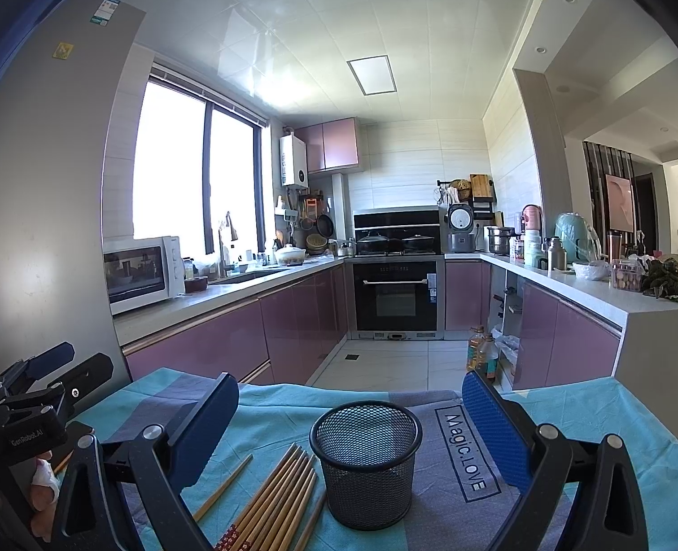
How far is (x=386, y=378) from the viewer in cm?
185.9

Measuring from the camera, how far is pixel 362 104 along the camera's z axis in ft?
7.788

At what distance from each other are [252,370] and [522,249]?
182.0cm

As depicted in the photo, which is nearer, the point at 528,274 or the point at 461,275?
the point at 528,274

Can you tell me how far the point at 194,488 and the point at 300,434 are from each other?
154mm

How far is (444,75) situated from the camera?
1720 millimetres

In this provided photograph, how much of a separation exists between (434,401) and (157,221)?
1.712 m

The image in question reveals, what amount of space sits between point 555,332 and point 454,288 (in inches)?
61.89

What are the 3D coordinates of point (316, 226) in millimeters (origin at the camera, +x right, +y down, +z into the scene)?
(-258, -566, 3134)

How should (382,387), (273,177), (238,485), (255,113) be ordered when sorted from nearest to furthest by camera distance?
(238,485)
(382,387)
(255,113)
(273,177)

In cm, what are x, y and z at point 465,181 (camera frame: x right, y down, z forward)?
(134.6, -103.5, 263.7)

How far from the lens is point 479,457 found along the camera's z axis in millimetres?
222

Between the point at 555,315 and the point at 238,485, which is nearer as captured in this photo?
the point at 238,485

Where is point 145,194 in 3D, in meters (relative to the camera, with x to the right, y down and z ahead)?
(-1.138, -0.502, 1.286)

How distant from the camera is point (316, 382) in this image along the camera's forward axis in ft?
6.166

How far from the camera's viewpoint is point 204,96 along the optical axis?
1571 millimetres

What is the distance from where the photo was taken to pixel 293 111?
2.395m

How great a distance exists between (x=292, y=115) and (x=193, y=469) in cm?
303.6

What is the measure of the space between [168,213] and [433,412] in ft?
5.843

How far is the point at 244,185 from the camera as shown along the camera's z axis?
2.357 m

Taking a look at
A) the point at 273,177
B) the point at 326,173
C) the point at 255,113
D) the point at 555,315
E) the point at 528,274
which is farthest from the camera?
the point at 326,173

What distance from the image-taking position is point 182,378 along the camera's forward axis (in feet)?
1.526

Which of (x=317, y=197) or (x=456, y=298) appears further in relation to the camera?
(x=317, y=197)
